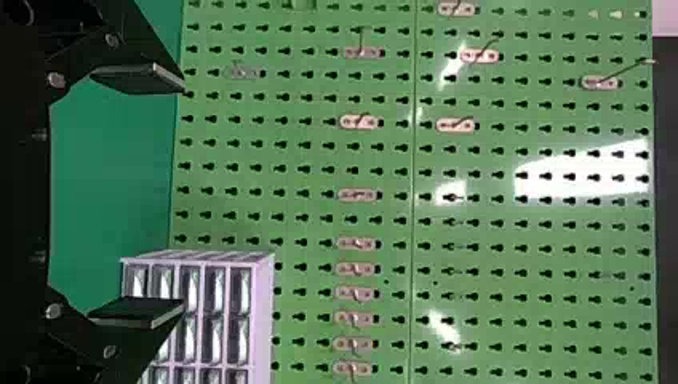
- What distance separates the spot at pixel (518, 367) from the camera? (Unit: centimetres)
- 69.2 centimetres
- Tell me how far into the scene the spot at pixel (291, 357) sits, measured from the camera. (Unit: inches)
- 27.4 inches
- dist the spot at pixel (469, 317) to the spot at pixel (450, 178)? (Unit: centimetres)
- 28.6 centimetres
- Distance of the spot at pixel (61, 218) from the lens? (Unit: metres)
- 0.442 metres
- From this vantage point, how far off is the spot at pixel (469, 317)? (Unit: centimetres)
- 69.8 centimetres
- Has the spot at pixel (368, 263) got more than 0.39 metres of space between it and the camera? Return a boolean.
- true
